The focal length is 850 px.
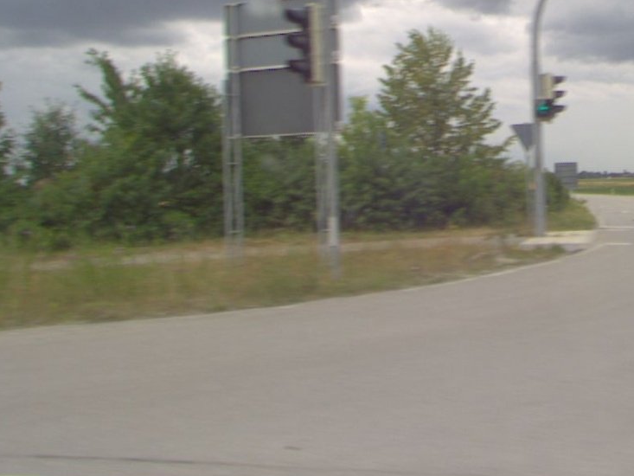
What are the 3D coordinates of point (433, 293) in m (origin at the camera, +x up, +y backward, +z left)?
(-0.61, -9.51, -1.32)

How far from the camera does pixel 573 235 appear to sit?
17.5 meters

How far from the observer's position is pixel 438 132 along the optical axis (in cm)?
2379

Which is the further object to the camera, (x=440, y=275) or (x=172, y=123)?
(x=172, y=123)

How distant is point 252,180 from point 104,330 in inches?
499

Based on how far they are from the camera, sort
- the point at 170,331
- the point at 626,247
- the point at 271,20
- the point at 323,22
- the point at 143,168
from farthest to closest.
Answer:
1. the point at 143,168
2. the point at 626,247
3. the point at 271,20
4. the point at 323,22
5. the point at 170,331

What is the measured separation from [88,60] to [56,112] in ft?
7.01

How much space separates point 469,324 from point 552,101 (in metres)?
10.3

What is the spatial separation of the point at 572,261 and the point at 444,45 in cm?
1244

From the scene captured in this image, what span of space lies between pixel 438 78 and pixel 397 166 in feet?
14.8

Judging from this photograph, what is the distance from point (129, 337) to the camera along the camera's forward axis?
796cm

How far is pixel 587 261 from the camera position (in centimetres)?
1232

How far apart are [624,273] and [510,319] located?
11.5 feet

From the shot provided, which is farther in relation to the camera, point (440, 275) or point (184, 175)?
point (184, 175)

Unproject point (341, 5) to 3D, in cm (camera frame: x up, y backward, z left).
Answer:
(332, -1258, -37)

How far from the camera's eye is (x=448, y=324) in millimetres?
7837

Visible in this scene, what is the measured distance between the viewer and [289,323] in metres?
8.27

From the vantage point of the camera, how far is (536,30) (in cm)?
1713

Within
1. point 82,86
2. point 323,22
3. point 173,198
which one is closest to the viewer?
point 323,22

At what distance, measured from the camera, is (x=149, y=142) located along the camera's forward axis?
21107mm

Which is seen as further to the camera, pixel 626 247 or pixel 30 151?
pixel 30 151

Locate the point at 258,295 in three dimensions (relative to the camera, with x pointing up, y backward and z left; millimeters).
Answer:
(-625, -10060, 629)

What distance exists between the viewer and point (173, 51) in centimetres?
2166
